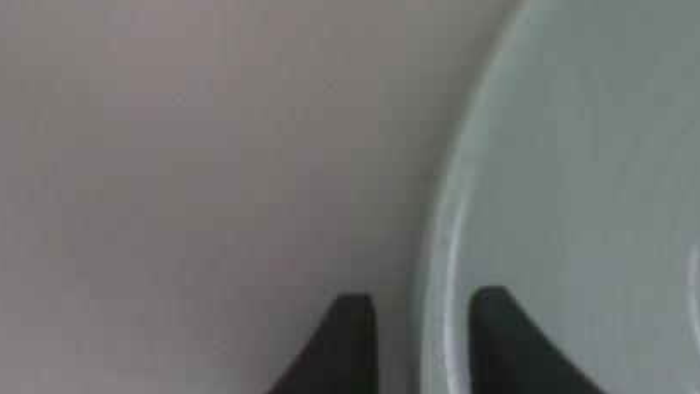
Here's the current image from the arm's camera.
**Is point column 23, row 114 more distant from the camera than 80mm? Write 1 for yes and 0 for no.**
1

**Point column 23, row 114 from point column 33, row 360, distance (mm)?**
Roughly 36mm in a straight line.

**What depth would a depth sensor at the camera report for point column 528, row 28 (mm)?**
Close to 126mm.

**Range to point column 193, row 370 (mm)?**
127mm.

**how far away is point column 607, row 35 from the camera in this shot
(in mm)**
That's 128mm.

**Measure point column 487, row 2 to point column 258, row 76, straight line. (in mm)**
Close to 40mm.

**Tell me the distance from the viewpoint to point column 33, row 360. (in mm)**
It's roughly 121mm from the lens.

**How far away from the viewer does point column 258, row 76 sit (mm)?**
Maybe 120mm.

